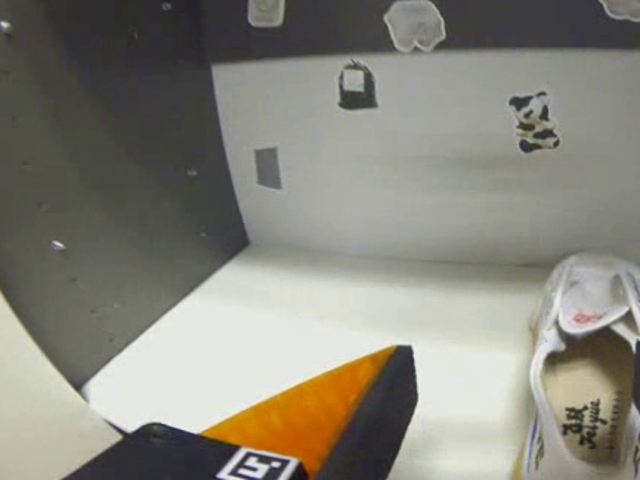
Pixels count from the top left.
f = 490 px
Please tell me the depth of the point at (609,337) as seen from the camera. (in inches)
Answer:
7.9
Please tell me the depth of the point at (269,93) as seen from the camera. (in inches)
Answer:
16.2
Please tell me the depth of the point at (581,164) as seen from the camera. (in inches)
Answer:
12.5
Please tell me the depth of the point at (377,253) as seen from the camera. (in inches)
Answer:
17.8
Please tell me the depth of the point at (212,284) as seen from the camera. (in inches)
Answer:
17.9
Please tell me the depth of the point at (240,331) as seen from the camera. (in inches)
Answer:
15.1
